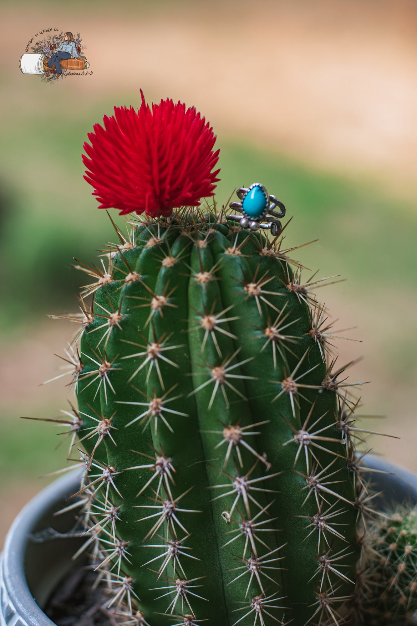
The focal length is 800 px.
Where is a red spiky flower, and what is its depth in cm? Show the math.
Position in the image: (151, 159)
Edge pixels: (86, 166), (218, 152)
Size in pixels = √((218 − 86)² + (166 − 152)²) = 133 px
Actual size ≈ 4.7 cm
Distance from the camera = focal length × actual size / size in pixels = 800 × 4.7 / 133 = 28.3 cm
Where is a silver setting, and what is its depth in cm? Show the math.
Position in the image: (262, 218)
Edge pixels: (230, 202), (282, 226)
Size in pixels = √((282 − 230)² + (226 − 202)²) = 57 px
Actual size ≈ 2.1 cm
Distance from the camera = focal length × actual size / size in pixels = 800 × 2.1 / 57 = 29.5 cm
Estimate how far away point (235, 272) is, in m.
0.282
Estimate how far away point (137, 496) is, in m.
0.290
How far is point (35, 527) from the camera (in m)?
0.350
